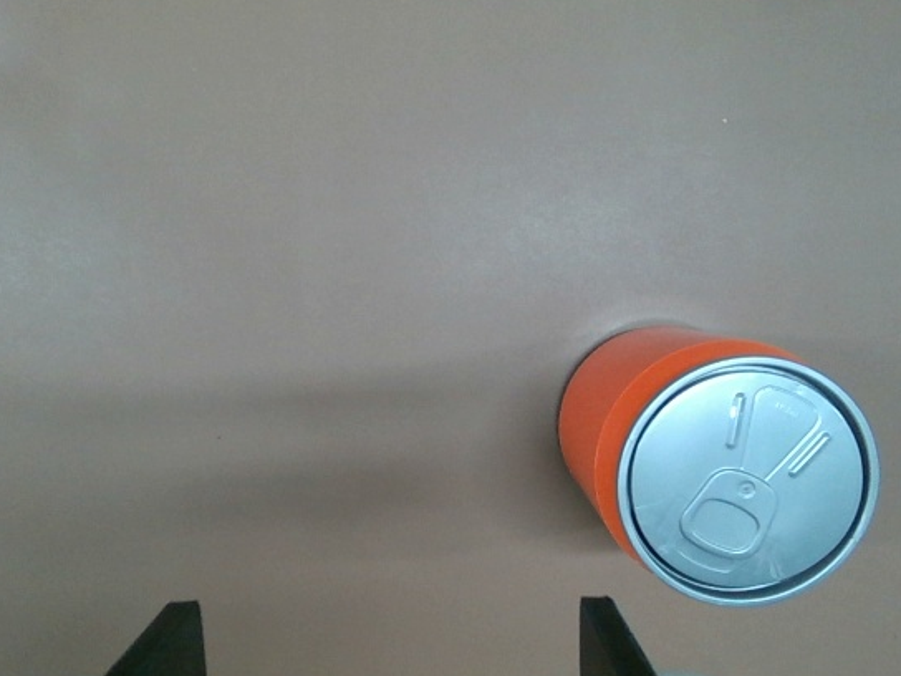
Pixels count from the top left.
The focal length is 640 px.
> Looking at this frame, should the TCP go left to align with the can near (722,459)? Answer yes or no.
No
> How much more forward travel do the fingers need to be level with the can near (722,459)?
I'd say 24.0cm.
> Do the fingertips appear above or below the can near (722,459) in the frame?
The fingertips appear below the can near (722,459) in the frame.
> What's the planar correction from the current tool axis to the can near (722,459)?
You'd move 19.7cm right and 2.2cm down.
